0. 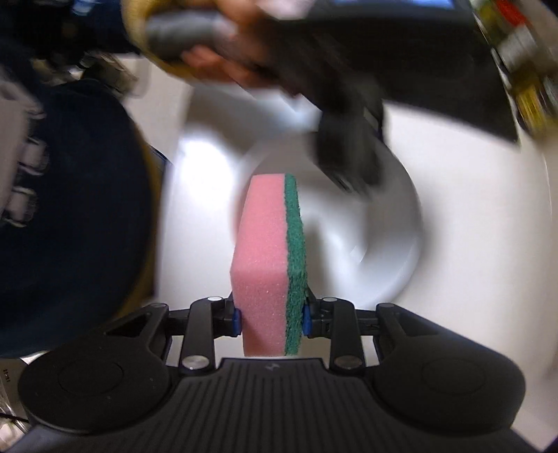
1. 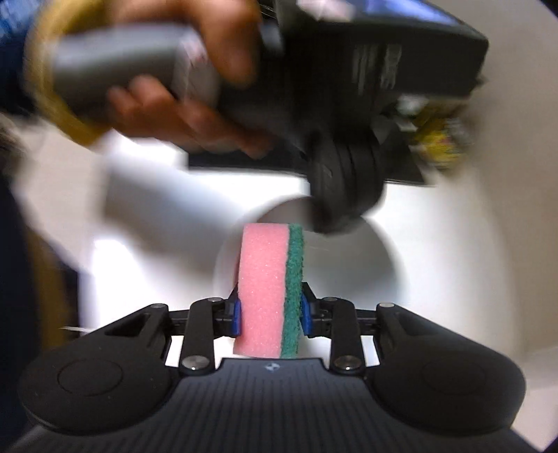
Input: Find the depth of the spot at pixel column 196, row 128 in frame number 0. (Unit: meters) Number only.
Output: 0.303
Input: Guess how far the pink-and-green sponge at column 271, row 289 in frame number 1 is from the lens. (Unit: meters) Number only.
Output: 0.114
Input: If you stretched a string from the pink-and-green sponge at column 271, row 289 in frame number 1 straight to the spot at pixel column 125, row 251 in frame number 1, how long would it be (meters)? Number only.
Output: 0.167
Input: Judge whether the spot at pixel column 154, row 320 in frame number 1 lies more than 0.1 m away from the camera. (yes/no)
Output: no
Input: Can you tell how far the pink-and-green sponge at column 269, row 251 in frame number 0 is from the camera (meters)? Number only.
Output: 0.104
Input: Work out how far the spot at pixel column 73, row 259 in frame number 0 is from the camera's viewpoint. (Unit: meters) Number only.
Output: 0.214
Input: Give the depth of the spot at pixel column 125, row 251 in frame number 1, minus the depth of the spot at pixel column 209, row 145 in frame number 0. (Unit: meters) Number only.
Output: -0.086
